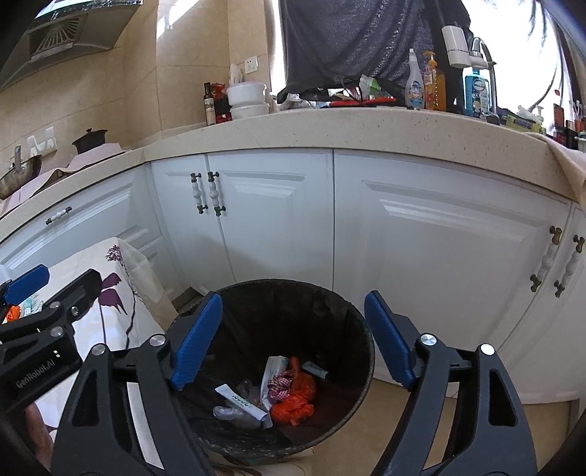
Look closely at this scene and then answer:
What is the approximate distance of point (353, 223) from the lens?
0.388m

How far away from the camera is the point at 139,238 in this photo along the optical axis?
75.3 centimetres

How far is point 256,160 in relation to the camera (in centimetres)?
43.8

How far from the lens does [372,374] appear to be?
19.3cm

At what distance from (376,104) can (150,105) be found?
93.9 centimetres

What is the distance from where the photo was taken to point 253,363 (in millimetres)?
337

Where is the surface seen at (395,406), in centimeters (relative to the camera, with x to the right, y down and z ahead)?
(31.8, 53.2, 50.5)

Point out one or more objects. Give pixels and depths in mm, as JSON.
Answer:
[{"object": "white tube", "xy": [242, 401], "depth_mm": 259}, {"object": "beige counter", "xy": [366, 128], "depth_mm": 273}, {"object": "black trash bin", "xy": [293, 319], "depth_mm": 355}, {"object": "orange bag", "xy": [293, 406], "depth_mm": 257}, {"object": "checked scrap", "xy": [280, 383], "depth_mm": 283}]

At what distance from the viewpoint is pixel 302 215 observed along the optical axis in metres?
0.443

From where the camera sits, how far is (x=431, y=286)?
1.132 feet

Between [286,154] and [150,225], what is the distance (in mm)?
704

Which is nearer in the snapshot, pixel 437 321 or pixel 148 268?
pixel 437 321

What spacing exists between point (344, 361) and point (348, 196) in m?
0.261

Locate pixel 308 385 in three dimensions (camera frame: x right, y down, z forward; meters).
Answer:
(0.022, 0.224, 0.287)

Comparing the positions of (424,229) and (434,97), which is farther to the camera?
(434,97)

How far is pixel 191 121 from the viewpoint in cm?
87.3

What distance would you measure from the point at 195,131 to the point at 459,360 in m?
0.586

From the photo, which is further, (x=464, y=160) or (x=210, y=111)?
(x=210, y=111)
